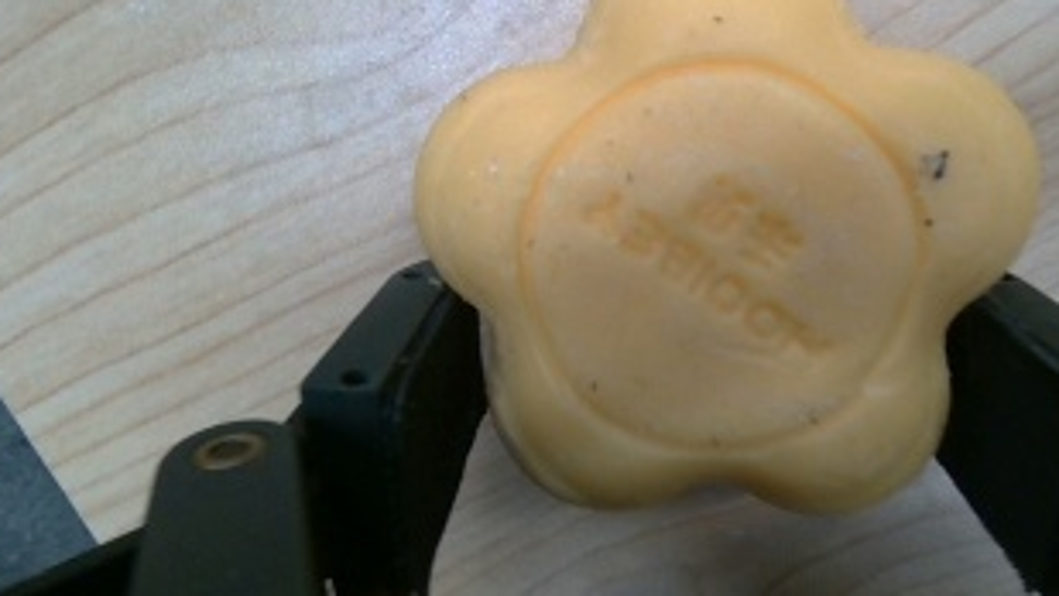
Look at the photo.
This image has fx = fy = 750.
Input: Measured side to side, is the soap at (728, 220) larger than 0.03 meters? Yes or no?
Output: Yes.
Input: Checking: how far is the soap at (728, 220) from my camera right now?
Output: 6.6 centimeters.
